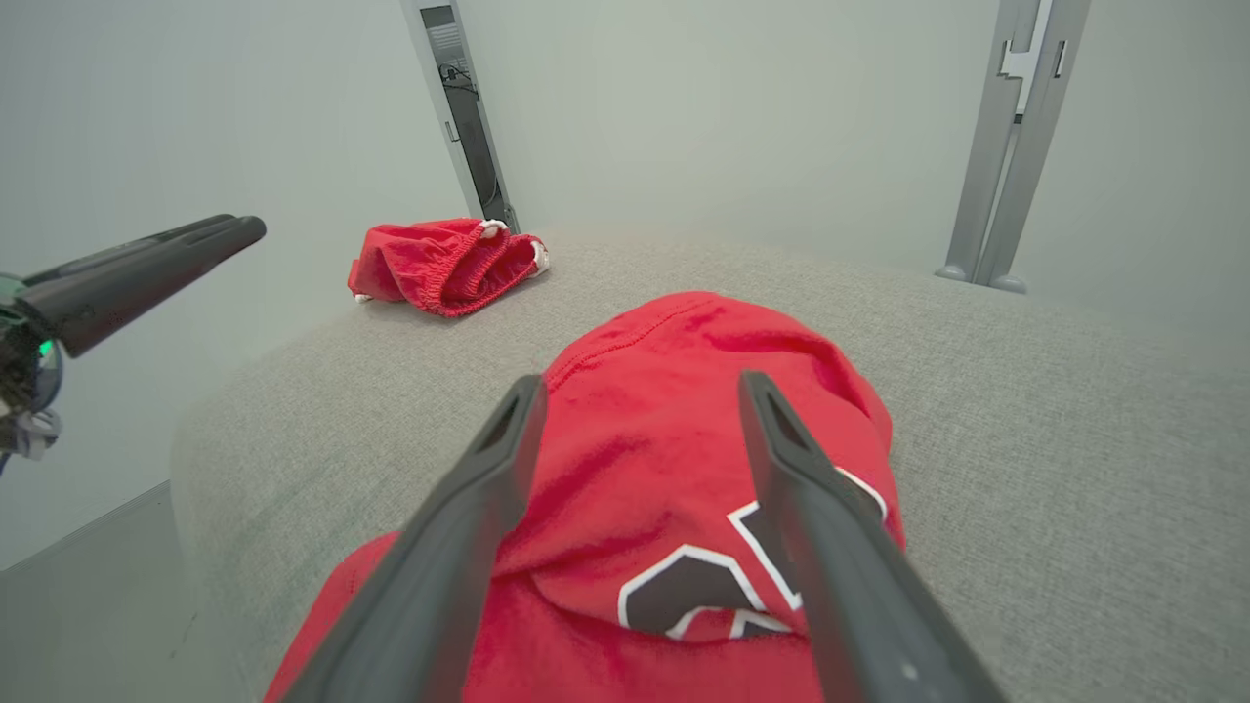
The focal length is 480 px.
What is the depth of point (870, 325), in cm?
31.0
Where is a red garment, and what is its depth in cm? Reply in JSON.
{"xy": [444, 265], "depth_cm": 39.9}
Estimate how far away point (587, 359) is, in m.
0.237
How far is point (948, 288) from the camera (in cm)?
34.6
